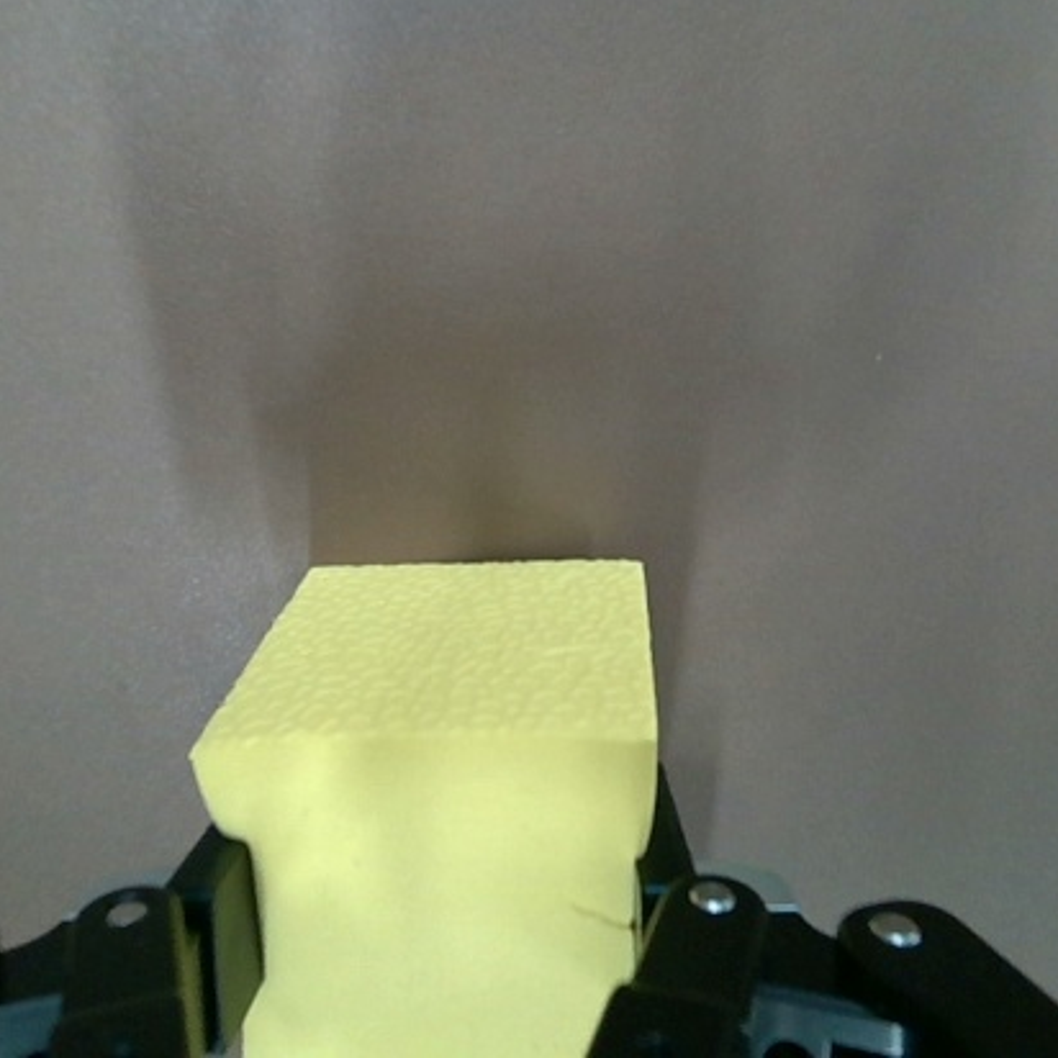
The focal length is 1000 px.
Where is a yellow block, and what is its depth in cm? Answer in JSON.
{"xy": [424, 756], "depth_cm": 11.9}
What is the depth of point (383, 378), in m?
0.168
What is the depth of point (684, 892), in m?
0.116
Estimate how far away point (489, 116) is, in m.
0.156
